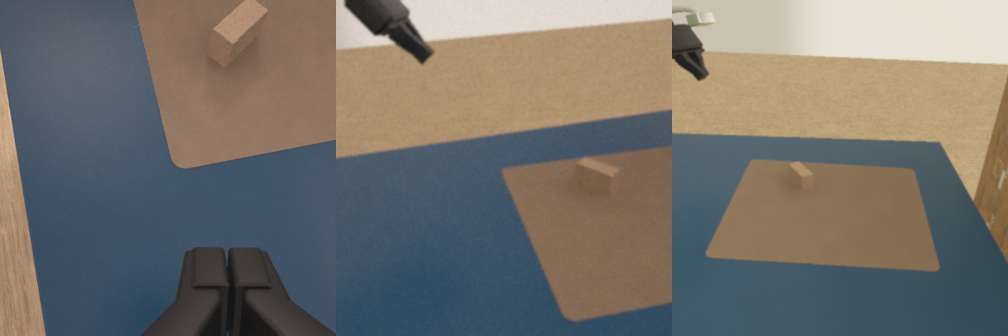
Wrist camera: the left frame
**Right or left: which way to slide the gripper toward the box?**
Measured against the claw, the box lies right.

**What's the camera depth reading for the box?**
The camera's distance to the box comes out to 0.320m.

